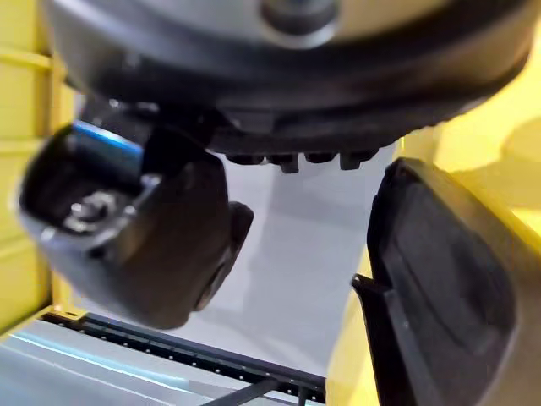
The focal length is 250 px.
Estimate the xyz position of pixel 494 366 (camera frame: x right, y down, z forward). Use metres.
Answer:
(0.069, 0.050, 0.080)

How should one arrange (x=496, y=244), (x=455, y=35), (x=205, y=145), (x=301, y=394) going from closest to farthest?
(x=455, y=35) < (x=205, y=145) < (x=496, y=244) < (x=301, y=394)

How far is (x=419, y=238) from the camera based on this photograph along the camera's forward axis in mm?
143

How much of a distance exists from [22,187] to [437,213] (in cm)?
15.4

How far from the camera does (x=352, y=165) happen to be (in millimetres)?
102

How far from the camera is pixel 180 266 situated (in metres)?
0.07

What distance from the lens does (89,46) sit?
43mm

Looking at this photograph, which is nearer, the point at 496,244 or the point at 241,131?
the point at 241,131

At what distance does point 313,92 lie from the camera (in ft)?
0.16

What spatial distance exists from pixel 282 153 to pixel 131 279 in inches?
2.24

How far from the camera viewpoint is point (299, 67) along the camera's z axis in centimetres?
4.5

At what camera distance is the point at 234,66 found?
0.04 meters

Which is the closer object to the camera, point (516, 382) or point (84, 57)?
point (84, 57)

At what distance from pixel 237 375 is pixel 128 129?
735 mm

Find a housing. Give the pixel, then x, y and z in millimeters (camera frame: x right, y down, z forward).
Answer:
[439,280], at (75, 32, 117)

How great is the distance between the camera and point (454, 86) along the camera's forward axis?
52 mm

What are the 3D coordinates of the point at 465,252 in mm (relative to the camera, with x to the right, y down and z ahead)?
(77, 17, 104)

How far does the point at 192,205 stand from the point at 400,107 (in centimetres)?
5.2
